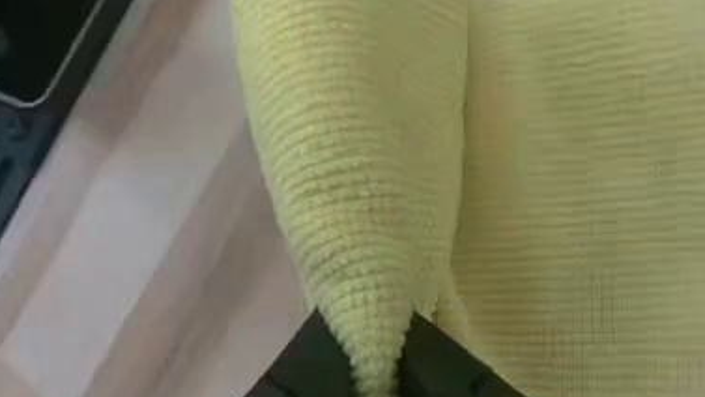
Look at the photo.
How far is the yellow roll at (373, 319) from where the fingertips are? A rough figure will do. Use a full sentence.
Measured at the fingertips, my distance to the yellow roll at (373, 319) is 1 in.

